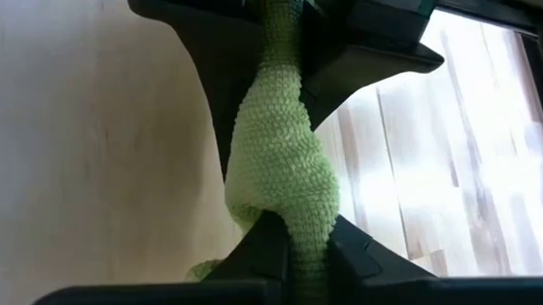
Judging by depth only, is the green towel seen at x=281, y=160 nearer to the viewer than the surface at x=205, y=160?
Yep.

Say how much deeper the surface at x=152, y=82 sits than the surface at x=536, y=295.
10.7 cm.

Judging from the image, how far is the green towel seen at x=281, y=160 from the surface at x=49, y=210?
8.5 cm.

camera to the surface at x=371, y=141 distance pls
21.8 cm.

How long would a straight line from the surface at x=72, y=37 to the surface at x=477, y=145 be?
34.2 cm.

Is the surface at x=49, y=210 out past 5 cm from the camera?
Yep.

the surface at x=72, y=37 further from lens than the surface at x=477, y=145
Nope.

